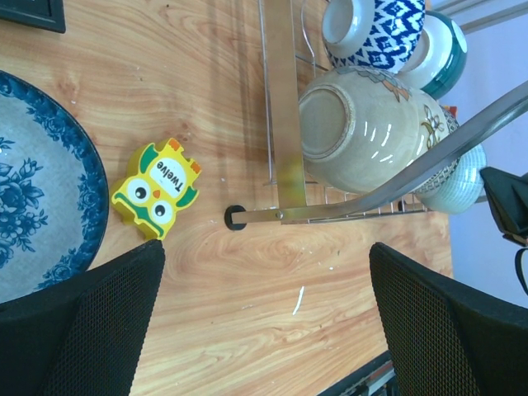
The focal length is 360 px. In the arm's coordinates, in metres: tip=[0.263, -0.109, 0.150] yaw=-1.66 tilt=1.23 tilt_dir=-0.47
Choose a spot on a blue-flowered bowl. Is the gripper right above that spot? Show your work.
Blue-flowered bowl: pixel (372, 28)
Going straight down, the gripper lands at: (117, 253)
Offset right in the picture ≈ 0.171 m
Offset up in the picture ≈ 0.214 m
Picture right, in the arm's axes = (cos(yaw), sin(yaw)) = (cos(-1.66), sin(-1.66)) = (-0.089, -0.996)
Picture up, in the arm's axes = (-sin(yaw), cos(yaw)) = (0.996, -0.089)
Move = offset right × picture right + offset up × picture up = 0.171 × (-0.089, -0.996) + 0.214 × (0.996, -0.089) = (0.198, -0.189) m
Goal = tip + move = (0.263, -0.109) + (0.198, -0.189) = (0.461, -0.298) m
Length of the move = √(0.198² + (-0.189)²) = 0.274 m
Lined up (within 0.02 m)? 0.274 ≥ 0.02, so no
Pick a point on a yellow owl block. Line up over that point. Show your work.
Yellow owl block: pixel (153, 193)
Going straight down, the gripper lands at: (117, 253)
Offset right in the picture ≈ 0.013 m
Offset up in the picture ≈ 0.042 m
Picture right, in the arm's axes = (cos(yaw), sin(yaw)) = (cos(-1.66), sin(-1.66)) = (-0.089, -0.996)
Picture up, in the arm's axes = (-sin(yaw), cos(yaw)) = (0.996, -0.089)
Move = offset right × picture right + offset up × picture up = 0.013 × (-0.089, -0.996) + 0.042 × (0.996, -0.089) = (0.041, -0.017) m
Goal = tip + move = (0.263, -0.109) + (0.041, -0.017) = (0.304, -0.126) m
Length of the move = √(0.041² + (-0.017)²) = 0.044 m
Lined up to begin with (within 0.02 m)? 0.044 ≥ 0.02, so no
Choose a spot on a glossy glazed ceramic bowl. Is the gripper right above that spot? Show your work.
Glossy glazed ceramic bowl: pixel (431, 72)
Going straight down, the gripper lands at: (117, 253)
Offset right in the picture ≈ 0.297 m
Offset up in the picture ≈ 0.222 m
Picture right, in the arm's axes = (cos(yaw), sin(yaw)) = (cos(-1.66), sin(-1.66)) = (-0.089, -0.996)
Picture up, in the arm's axes = (-sin(yaw), cos(yaw)) = (0.996, -0.089)
Move = offset right × picture right + offset up × picture up = 0.297 × (-0.089, -0.996) + 0.222 × (0.996, -0.089) = (0.195, -0.316) m
Goal = tip + move = (0.263, -0.109) + (0.195, -0.316) = (0.458, -0.425) m
Length of the move = √(0.195² + (-0.316)²) = 0.371 m
Lined up (within 0.02 m)? 0.371 ≥ 0.02, so no
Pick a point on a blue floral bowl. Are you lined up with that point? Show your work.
Blue floral bowl: pixel (8, 181)
Going straight down, the gripper lands at: (117, 253)
Offset right in the picture ≈ -0.071 m
Offset up in the picture ≈ 0.035 m
Picture right, in the arm's axes = (cos(yaw), sin(yaw)) = (cos(-1.66), sin(-1.66)) = (-0.089, -0.996)
Picture up, in the arm's axes = (-sin(yaw), cos(yaw)) = (0.996, -0.089)
Move = offset right × picture right + offset up × picture up = -0.071 × (-0.089, -0.996) + 0.035 × (0.996, -0.089) = (0.041, 0.068) m
Goal = tip + move = (0.263, -0.109) + (0.041, 0.068) = (0.304, -0.041) m
Length of the move = √(0.041² + 0.068²) = 0.079 m
Lined up (within 0.02 m)? 0.079 ≥ 0.02, so no
